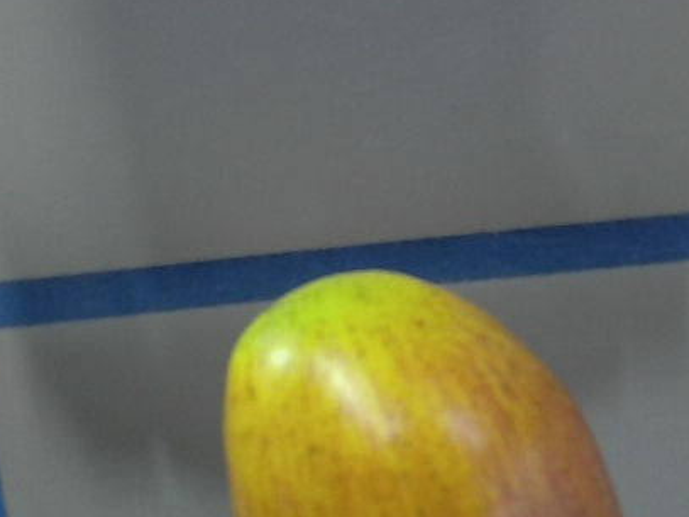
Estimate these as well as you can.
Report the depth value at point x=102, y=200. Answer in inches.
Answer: 6.6 in
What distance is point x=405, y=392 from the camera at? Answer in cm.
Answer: 11.5 cm
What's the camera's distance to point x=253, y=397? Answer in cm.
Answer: 12.4 cm
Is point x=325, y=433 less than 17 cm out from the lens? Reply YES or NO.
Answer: YES
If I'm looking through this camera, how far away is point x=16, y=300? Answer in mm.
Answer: 171 mm
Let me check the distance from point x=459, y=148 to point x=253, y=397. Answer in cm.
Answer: 7.2 cm
